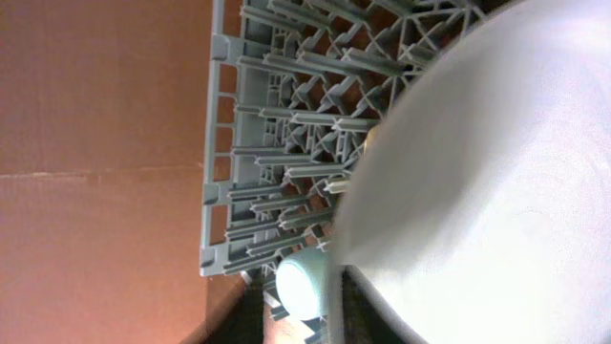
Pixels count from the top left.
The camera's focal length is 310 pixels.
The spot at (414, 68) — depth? 11.0 inches
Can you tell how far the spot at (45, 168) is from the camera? 17.5 inches
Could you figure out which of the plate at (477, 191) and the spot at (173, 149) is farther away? the spot at (173, 149)
